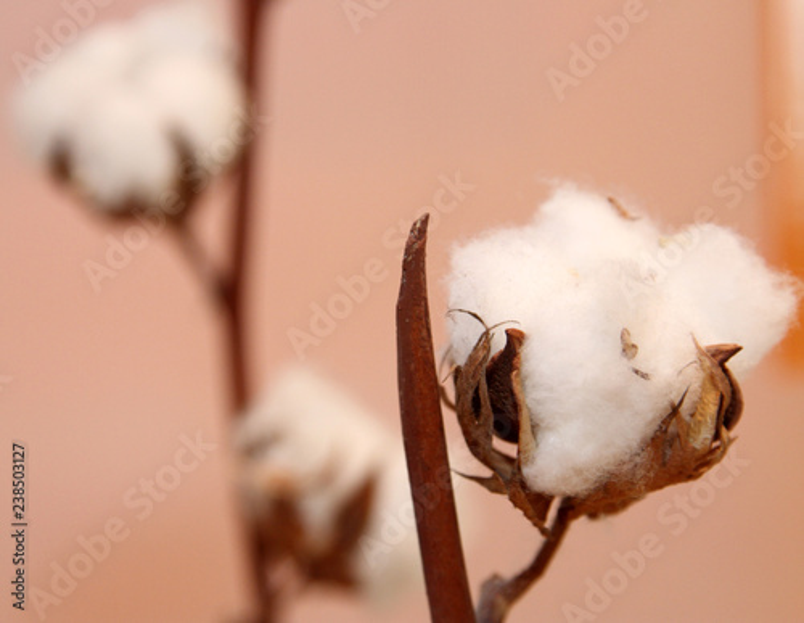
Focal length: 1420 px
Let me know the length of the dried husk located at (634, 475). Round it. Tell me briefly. It comes to about 5 centimeters.
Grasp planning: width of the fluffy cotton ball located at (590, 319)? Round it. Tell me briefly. I'd estimate 6 centimeters.
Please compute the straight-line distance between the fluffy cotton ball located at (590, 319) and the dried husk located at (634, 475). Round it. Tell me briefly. approx 3 centimeters
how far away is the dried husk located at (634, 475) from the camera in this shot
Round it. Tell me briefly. The dried husk located at (634, 475) sits about 25 centimeters away.
